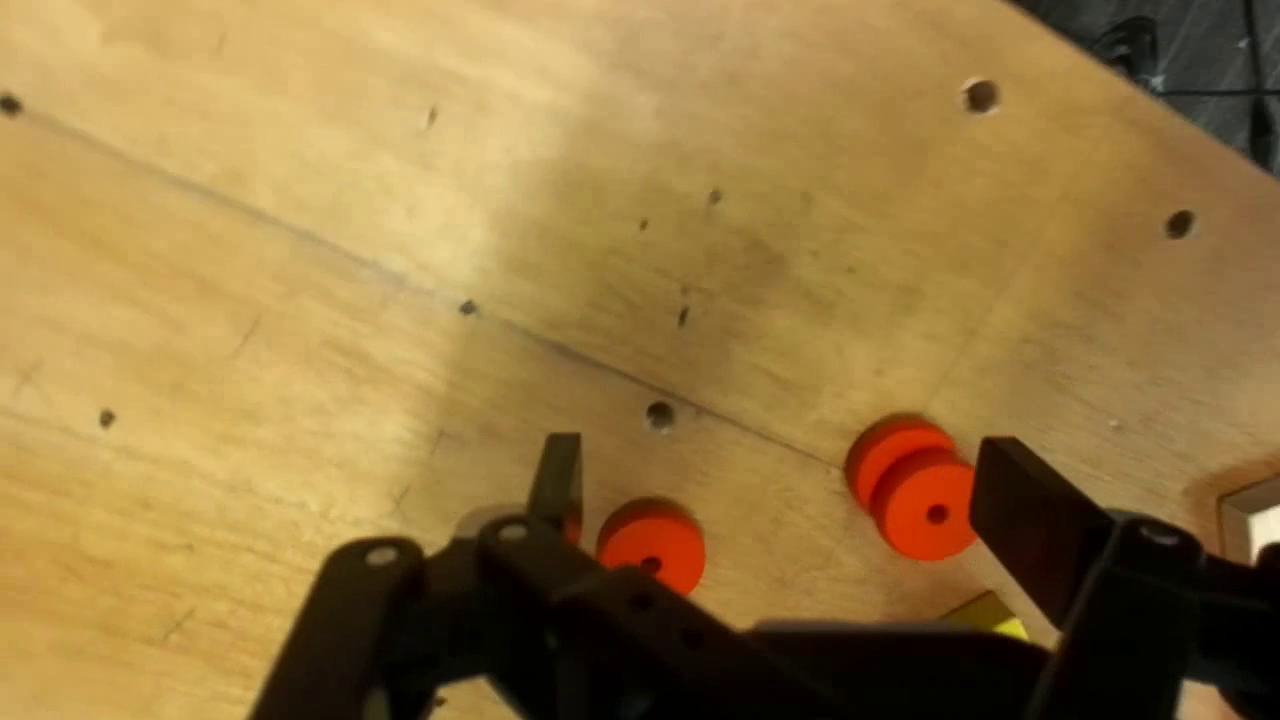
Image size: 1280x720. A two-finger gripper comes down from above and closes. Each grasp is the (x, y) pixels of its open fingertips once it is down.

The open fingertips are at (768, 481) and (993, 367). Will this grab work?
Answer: No

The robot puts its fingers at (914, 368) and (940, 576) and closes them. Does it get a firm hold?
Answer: Yes

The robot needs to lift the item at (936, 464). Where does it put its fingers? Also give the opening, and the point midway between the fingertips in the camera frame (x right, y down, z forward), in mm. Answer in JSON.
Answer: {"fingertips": [[818, 501], [976, 469]], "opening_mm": 54, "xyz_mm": [85, 40, 245]}

